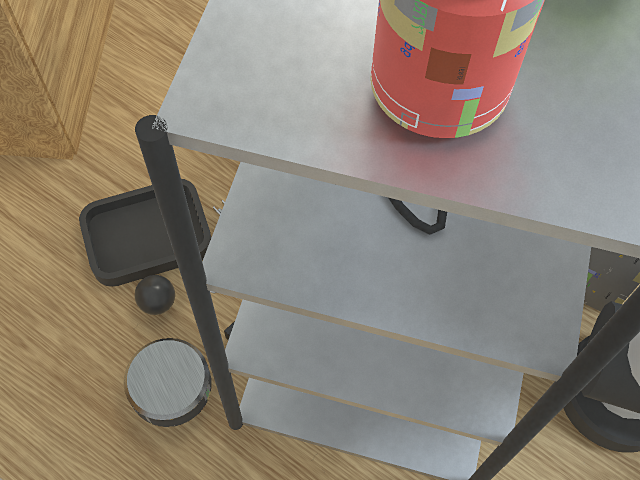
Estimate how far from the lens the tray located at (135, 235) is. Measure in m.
0.918 metres.
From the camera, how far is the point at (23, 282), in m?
0.892 metres.
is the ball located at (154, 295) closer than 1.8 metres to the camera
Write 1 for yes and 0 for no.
1
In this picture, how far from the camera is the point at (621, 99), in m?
0.383 metres.
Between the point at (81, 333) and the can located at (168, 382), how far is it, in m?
0.127 metres.
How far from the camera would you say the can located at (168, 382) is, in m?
0.806 metres.
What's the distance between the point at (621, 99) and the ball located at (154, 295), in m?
0.571 metres.
